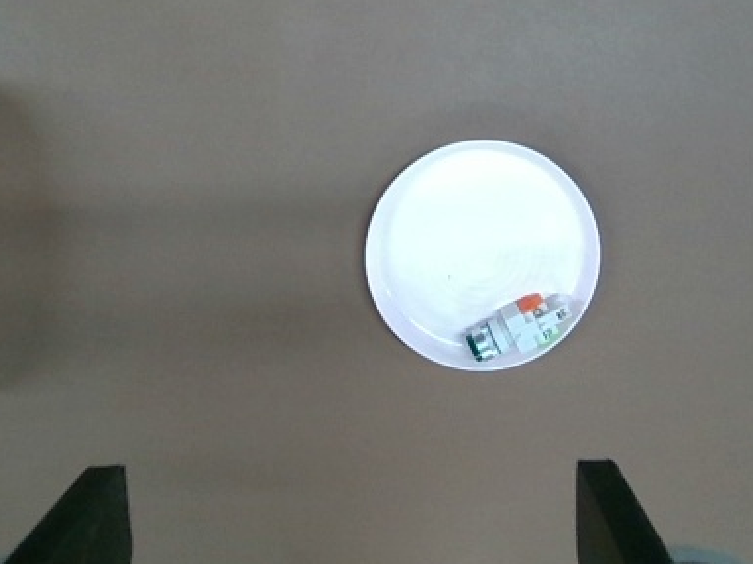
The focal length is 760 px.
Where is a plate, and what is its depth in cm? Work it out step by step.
Location: (484, 225)
Edges: (366, 255), (598, 255)
Size in pixels = 598 - 366 = 232 px
Physical size ≈ 18.3 cm
Depth = focal length × physical size / size in pixels = 760 × 18.3 / 232 = 59.9 cm
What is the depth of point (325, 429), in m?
0.63
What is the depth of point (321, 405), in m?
0.63
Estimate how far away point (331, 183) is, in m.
0.61
